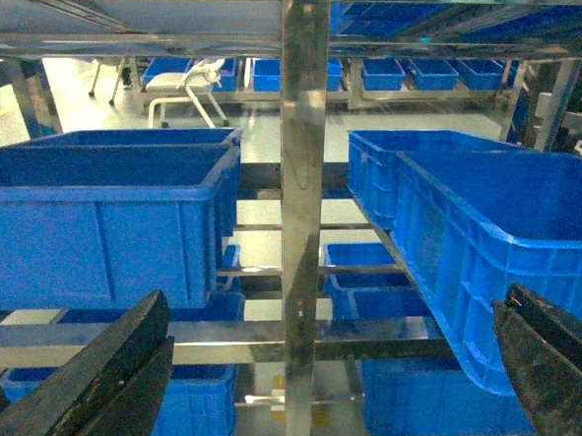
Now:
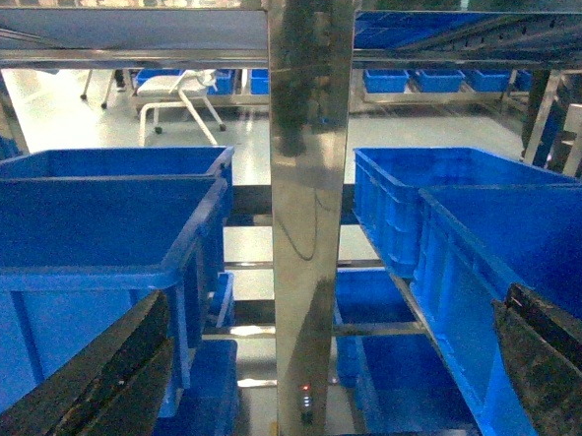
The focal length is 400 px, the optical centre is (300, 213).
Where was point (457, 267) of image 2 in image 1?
[421, 203]
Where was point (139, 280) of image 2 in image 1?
[184, 193]
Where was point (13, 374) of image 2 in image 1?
[90, 269]
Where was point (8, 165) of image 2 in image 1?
[48, 141]
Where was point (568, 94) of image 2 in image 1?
[535, 83]
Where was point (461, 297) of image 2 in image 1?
[424, 226]
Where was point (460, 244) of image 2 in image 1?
[422, 185]
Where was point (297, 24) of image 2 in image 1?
[298, 8]
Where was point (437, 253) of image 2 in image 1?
[409, 199]
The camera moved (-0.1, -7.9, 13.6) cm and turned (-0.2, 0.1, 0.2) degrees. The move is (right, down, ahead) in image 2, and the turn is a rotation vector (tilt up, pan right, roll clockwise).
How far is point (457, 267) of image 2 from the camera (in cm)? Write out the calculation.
Same point in image 1: (421, 203)
Lens distortion: small
Without the rotation = (421, 203) rotated by (0.2, -0.1, -0.2) degrees = (420, 201)
Parallax in y = 201 - 267 = -66 px
Pixels from centre = 201 - 213 = -12 px
Depth = (focal length * move down - pixels from centre * move ahead) / parallax = (400 * (-7.9) - (-12) * 13.6) / (-66) = (-3160 - (-163.2)) / (-66) = -2996.8 / (-66) = 45.4 cm
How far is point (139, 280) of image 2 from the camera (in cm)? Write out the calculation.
Same point in image 1: (184, 193)
Lens distortion: small
Without the rotation = (184, 193) rotated by (0.2, -0.1, -0.2) degrees = (183, 192)
Parallax in y = 192 - 280 = -88 px
Pixels from centre = 192 - 213 = -21 px
Depth = (focal length * move down - pixels from centre * move ahead) / parallax = (400 * (-7.9) - (-21) * 13.6) / (-88) = (-3160 - (-285.6)) / (-88) = -2874.4 / (-88) = 32.7 cm
